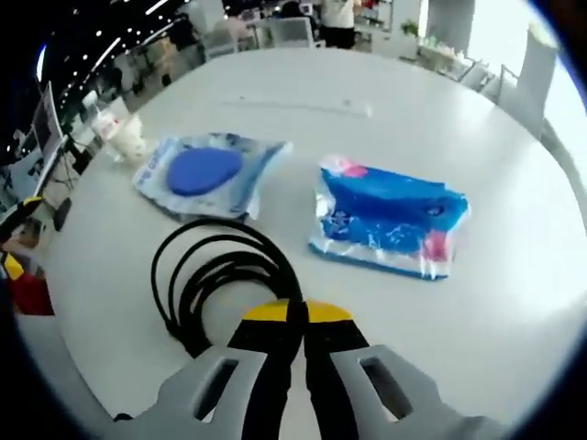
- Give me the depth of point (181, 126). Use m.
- about 0.289m
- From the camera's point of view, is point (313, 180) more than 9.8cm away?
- yep
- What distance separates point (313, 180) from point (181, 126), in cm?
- about 28.4cm
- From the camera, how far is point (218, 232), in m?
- about 0.169m
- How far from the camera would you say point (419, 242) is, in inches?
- about 5.6in
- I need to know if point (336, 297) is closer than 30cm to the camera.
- yep
